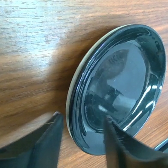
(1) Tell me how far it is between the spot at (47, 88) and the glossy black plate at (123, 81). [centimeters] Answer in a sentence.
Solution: Taking depth into account, the spot at (47, 88) and the glossy black plate at (123, 81) are 8.9 cm apart.
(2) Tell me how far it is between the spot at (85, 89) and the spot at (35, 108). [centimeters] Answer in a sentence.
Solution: Taking depth into account, the spot at (85, 89) and the spot at (35, 108) are 4.8 cm apart.
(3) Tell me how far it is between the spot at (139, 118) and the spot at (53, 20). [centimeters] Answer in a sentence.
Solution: Taking depth into account, the spot at (139, 118) and the spot at (53, 20) are 16.4 cm apart.
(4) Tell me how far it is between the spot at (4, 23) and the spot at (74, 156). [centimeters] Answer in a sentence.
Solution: Taking depth into account, the spot at (4, 23) and the spot at (74, 156) are 16.0 cm apart.
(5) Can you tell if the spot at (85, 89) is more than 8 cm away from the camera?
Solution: yes
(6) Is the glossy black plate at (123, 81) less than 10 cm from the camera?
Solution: no
